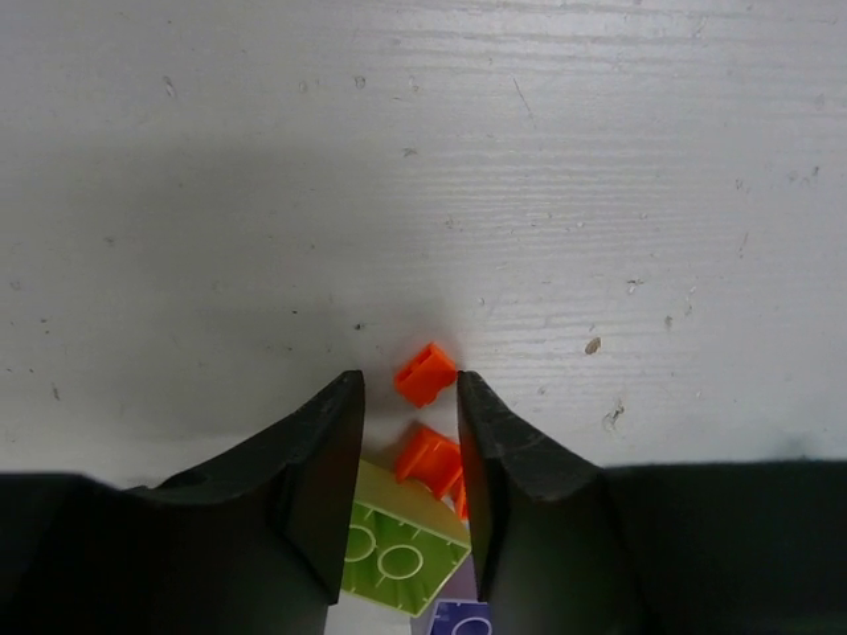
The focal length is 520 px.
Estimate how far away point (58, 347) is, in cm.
13.6
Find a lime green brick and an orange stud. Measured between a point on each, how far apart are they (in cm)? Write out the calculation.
Lime green brick: at (406, 541), depth: about 14.7 cm
Orange stud: at (430, 371), depth: about 14.7 cm
Difference in the image plane: about 4.9 cm
Depth difference = 14.7 - 14.7 = 0.0 cm
Distance = sqrt(difference in the image plane^2 + depth difference^2) = sqrt(4.9^2 + 0.0^2) = 4.9 cm
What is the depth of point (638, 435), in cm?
17.0
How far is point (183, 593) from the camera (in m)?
0.05
